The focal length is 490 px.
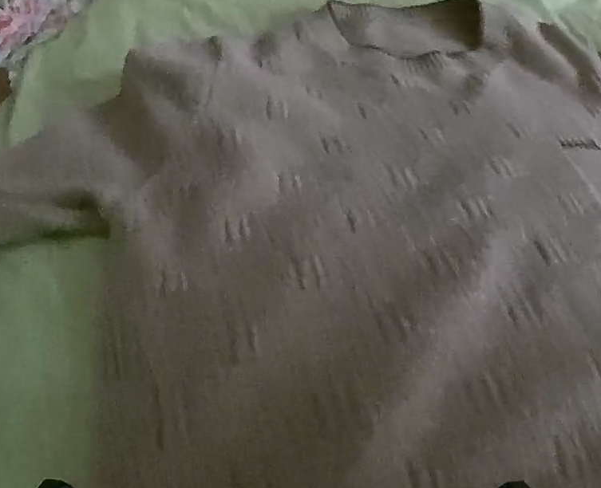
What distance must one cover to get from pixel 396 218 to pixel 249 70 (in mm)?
177

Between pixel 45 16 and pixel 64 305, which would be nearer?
pixel 64 305

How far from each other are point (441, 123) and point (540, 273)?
0.455ft

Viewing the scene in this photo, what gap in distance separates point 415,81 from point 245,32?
16.9 centimetres

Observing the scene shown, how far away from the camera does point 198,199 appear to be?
0.923ft

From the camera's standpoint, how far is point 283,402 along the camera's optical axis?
0.636 feet

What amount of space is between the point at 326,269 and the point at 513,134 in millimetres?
183

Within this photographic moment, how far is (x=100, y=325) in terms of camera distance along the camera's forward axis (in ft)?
0.77

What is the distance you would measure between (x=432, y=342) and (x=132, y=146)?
0.24 metres

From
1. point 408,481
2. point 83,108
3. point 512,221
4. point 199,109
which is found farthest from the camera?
point 83,108

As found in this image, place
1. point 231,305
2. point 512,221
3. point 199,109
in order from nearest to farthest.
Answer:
point 231,305, point 512,221, point 199,109

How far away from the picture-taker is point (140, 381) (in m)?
0.21

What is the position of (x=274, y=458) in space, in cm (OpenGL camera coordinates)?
(-1.0, -8.2, -17.8)

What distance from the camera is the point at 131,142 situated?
0.34 metres

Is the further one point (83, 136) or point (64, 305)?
point (83, 136)

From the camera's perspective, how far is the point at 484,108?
1.124 feet

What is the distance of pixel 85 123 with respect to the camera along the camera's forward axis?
371mm

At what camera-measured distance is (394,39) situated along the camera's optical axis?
1.345 ft

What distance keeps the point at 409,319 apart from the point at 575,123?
9.52 inches

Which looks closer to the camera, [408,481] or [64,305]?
[408,481]

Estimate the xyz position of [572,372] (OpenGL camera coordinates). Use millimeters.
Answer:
(126, -53, -196)

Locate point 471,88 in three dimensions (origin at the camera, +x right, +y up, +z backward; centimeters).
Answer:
(13.2, 12.7, -36.0)

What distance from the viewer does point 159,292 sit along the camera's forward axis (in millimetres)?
237
